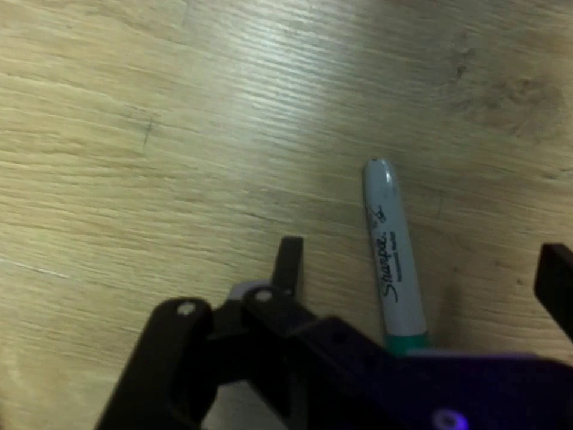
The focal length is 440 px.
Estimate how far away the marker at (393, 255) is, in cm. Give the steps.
True size ≈ 1.9 cm
Edge pixels: (374, 259), (412, 253)
Size in pixels = √((412 - 374)² + (259 - 253)²) = 38 px
Depth = focal length × true size / size in pixels = 440 × 1.9 / 38 = 22.0 cm
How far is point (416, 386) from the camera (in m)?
0.076
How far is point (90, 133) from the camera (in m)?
0.215
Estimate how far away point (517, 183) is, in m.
0.229
